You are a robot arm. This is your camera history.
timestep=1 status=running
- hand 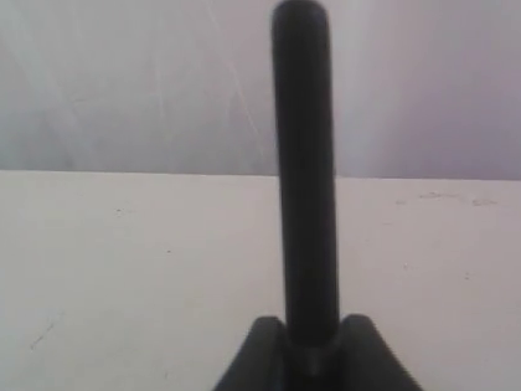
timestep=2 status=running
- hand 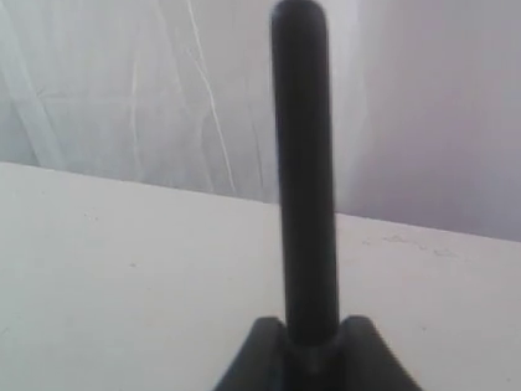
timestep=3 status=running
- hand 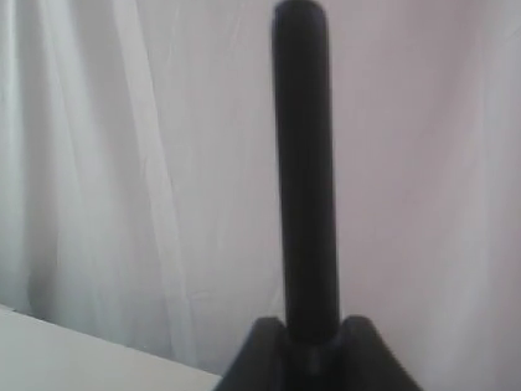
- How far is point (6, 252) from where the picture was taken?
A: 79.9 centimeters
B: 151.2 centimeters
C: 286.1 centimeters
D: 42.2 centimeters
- B
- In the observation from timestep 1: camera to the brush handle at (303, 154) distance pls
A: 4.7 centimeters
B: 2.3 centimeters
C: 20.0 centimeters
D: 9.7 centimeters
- D
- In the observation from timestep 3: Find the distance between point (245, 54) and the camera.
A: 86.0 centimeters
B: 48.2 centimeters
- A
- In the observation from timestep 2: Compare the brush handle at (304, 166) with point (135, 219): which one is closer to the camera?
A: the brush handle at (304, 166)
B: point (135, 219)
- A
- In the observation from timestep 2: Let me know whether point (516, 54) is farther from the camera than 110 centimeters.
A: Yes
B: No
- B
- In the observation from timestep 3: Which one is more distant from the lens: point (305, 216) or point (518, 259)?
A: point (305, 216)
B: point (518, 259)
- B
